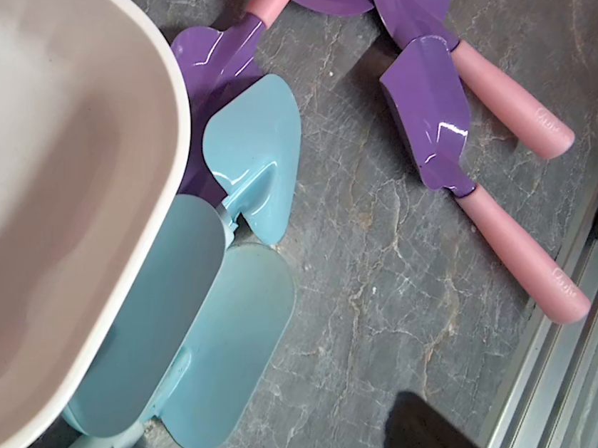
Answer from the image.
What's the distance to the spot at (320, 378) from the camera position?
About 29.6 centimeters.
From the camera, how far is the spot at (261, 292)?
Looks like 24.7 centimeters.
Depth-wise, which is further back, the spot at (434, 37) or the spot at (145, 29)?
The spot at (434, 37) sits farther back.
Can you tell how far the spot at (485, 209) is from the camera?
Somewhere near 37.2 centimeters.
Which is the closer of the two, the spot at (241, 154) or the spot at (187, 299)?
It's the spot at (187, 299).
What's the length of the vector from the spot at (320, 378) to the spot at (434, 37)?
Roughly 21.3 centimeters.
